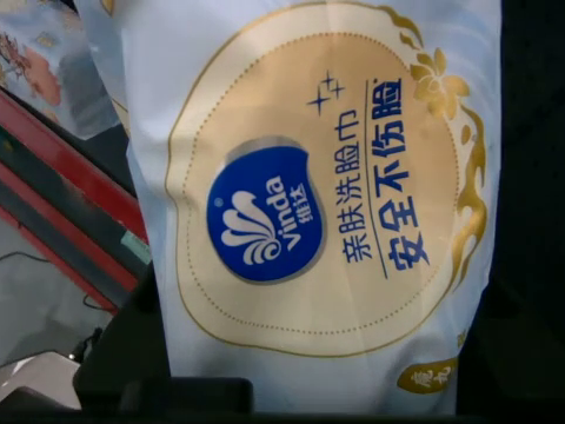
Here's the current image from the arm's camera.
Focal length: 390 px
Between the surface at column 529, row 203 and the surface at column 24, row 174, the one closer to the camera is the surface at column 529, row 203.
Seen from the camera, the surface at column 505, row 264 lies at a depth of 46.4 cm.
From the lens, the surface at column 94, row 93 is about 39.4 cm away.
By my estimate, the surface at column 30, row 290 is 123.0 cm from the camera.
Looking at the surface at column 15, row 244 and the surface at column 125, row 183, what sits nearer the lens is the surface at column 125, row 183.
The actual distance between the surface at column 94, row 93 and the surface at column 505, row 264 is close to 49.5 cm.
The direct distance between the surface at column 125, row 183 and the surface at column 30, row 290 works out to 106.9 cm.
